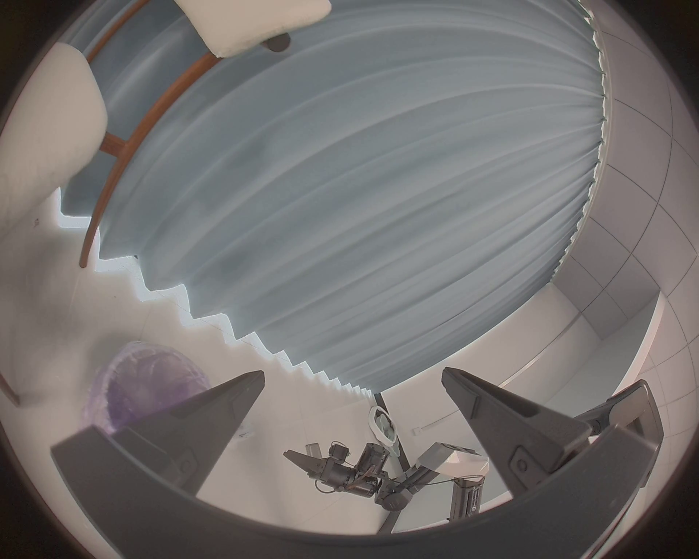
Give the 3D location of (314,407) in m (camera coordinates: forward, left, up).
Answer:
(0.979, 0.208, -0.749)

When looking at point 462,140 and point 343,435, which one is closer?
point 462,140

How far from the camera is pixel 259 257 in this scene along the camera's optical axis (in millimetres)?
539

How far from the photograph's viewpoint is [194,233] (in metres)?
0.378

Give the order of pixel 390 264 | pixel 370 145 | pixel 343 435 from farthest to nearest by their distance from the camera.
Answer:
pixel 343 435 > pixel 390 264 > pixel 370 145

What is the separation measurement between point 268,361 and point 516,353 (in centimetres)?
235.0

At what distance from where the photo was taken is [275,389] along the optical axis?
812 mm

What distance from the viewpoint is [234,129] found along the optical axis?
29.7cm

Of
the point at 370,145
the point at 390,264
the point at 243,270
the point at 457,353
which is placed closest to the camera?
the point at 370,145

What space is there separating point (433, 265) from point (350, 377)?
3.460ft

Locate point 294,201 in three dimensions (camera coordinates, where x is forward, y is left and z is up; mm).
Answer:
(481, 149, 215)

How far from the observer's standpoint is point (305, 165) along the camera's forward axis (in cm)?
40.6

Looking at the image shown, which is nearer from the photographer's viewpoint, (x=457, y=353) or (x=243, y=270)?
(x=243, y=270)

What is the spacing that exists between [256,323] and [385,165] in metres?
0.713

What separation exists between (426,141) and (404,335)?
3.357ft

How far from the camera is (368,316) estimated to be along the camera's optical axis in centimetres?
90.0

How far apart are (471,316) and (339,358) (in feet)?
3.391

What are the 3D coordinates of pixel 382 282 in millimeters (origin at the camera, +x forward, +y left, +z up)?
(770, -139, -7)

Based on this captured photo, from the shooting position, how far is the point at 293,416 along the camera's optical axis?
2.601 feet

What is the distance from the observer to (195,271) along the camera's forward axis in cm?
48.2

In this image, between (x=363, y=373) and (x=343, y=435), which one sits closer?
(x=343, y=435)

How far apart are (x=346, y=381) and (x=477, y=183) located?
1517 mm

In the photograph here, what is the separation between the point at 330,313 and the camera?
813 millimetres
